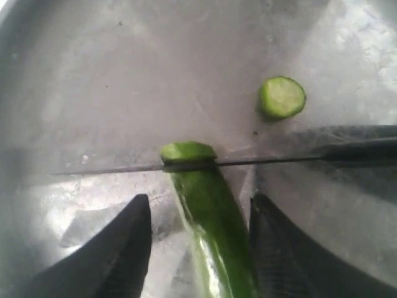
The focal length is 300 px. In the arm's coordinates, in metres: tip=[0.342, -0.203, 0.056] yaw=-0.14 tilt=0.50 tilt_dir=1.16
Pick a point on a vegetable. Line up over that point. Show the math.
Vegetable: at (214, 248)
Spot straight below the gripper: (201, 216)
Gap right in the image ≈ 0.005 m
Gap up in the image ≈ -0.010 m
Image right, in the arm's axes = (cos(yaw), sin(yaw)) = (cos(-0.14), sin(-0.14)) = (0.990, -0.140)
Image up, in the arm's axes = (-sin(yaw), cos(yaw)) = (0.140, 0.990)
Move = gap right * image right + gap up * image up = 0.005 * (0.990, -0.140) + (-0.010) * (0.140, 0.990) = (0.004, -0.011) m
Target = tip + move = (0.342, -0.203) + (0.004, -0.011) = (0.346, -0.214) m
Distance to move = sqrt(0.004^2 + (-0.011)^2) = 0.012 m
Lined up before moving (within 0.02 m)? 0.012 < 0.02, so yes
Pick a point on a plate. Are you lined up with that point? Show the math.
Plate: at (93, 74)
Spot straight below the gripper: (201, 216)
Gap right in the image ≈ -0.049 m
Gap up in the image ≈ 0.065 m
Image right, in the arm's axes = (cos(yaw), sin(yaw)) = (cos(-0.14), sin(-0.14)) = (0.990, -0.140)
Image up, in the arm's axes = (-sin(yaw), cos(yaw)) = (0.140, 0.990)
Move = gap right * image right + gap up * image up = -0.049 * (0.990, -0.140) + 0.065 * (0.140, 0.990) = (-0.039, 0.071) m
Target = tip + move = (0.342, -0.203) + (-0.039, 0.071) = (0.303, -0.132) m
Distance to move = sqrt((-0.039)^2 + 0.071^2) = 0.081 m
Lined up (within 0.02 m)? 0.081 >= 0.02, so no
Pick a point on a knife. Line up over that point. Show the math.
Knife: at (279, 160)
Spot straight below the gripper: (201, 216)
Gap right in the image ≈ 0.045 m
Gap up in the image ≈ 0.024 m
Image right, in the arm's axes = (cos(yaw), sin(yaw)) = (cos(-0.14), sin(-0.14)) = (0.990, -0.140)
Image up, in the arm's axes = (-sin(yaw), cos(yaw)) = (0.140, 0.990)
Move = gap right * image right + gap up * image up = 0.045 * (0.990, -0.140) + 0.024 * (0.140, 0.990) = (0.048, 0.017) m
Target = tip + move = (0.342, -0.203) + (0.048, 0.017) = (0.390, -0.186) m
Distance to move = sqrt(0.048^2 + 0.017^2) = 0.051 m
Lined up before moving (within 0.02 m)? 0.051 >= 0.02, so no
